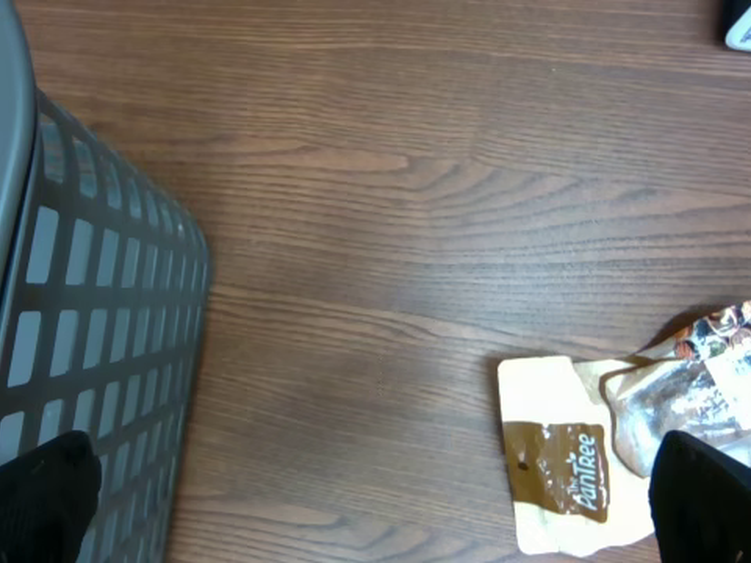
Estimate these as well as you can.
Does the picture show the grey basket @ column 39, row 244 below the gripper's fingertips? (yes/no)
No.

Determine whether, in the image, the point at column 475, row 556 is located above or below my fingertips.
In the image, the point at column 475, row 556 is below the fingertips.

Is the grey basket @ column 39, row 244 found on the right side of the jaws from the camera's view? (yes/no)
no

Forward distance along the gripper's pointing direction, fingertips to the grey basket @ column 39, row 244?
8.9 centimeters more.

